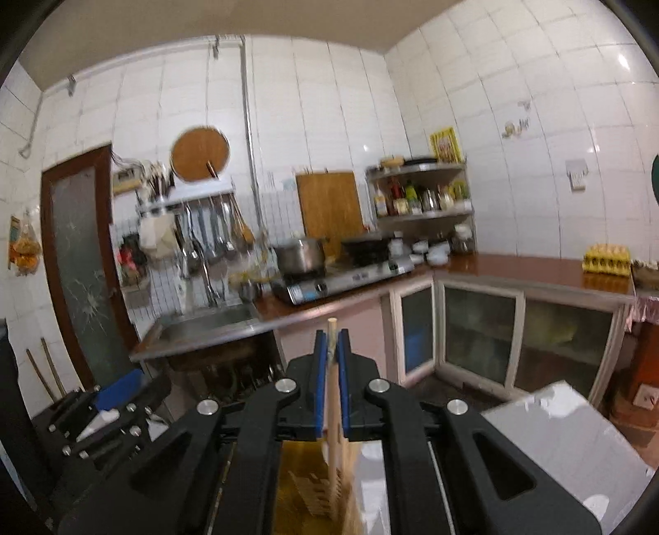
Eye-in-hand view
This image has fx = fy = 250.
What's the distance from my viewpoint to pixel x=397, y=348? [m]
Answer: 1.282m
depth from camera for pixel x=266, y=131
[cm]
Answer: 144.2cm
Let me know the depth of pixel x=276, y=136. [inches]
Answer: 58.1in
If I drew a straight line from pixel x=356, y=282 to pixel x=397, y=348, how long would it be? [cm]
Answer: 43.6cm
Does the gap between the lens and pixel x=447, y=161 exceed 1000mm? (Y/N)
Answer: Y
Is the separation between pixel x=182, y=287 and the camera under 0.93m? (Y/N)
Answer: N
